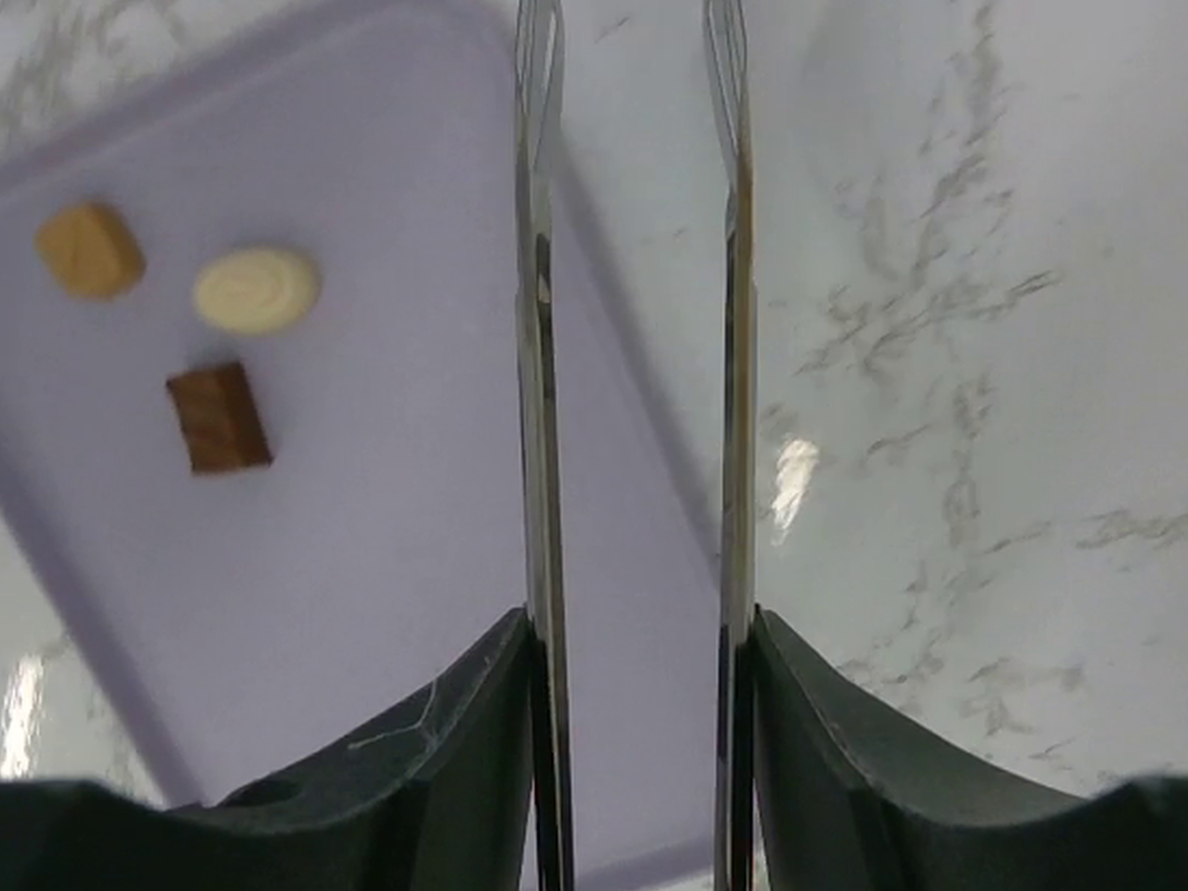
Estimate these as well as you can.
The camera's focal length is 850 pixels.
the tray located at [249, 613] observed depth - 30.1 cm.
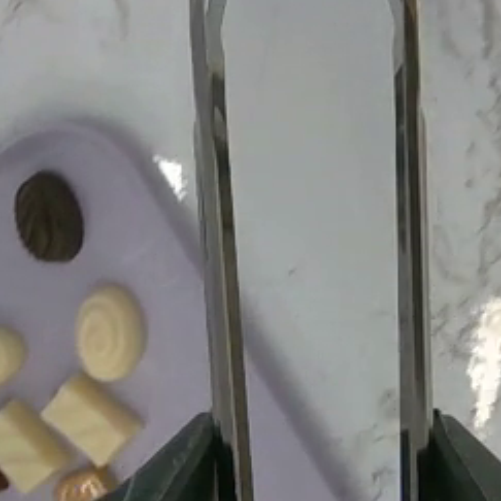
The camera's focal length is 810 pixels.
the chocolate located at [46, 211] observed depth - 31.2 cm.
